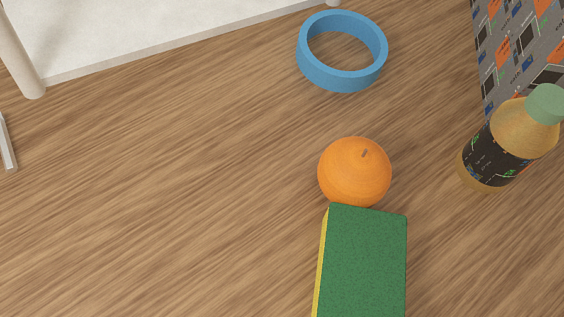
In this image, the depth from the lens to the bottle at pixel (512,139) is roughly 14.3 inches.
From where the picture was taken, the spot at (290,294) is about 14.4 inches away.
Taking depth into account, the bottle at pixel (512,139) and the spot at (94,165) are 13.5 inches apart.
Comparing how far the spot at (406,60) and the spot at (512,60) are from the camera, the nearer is the spot at (512,60).
